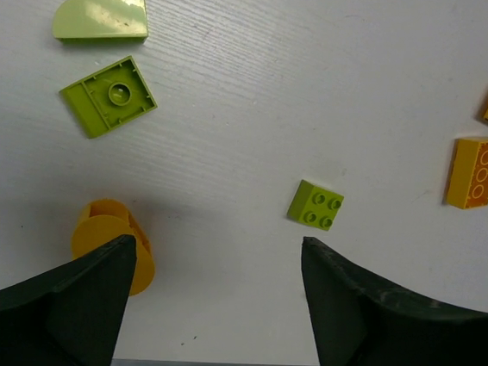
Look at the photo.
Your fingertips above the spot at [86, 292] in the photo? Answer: yes
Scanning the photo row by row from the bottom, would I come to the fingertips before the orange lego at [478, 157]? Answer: yes
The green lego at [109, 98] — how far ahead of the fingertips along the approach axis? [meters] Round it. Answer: 0.09 m
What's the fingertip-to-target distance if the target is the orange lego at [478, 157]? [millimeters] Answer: 278 mm
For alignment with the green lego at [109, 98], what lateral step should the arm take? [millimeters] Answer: 64 mm left
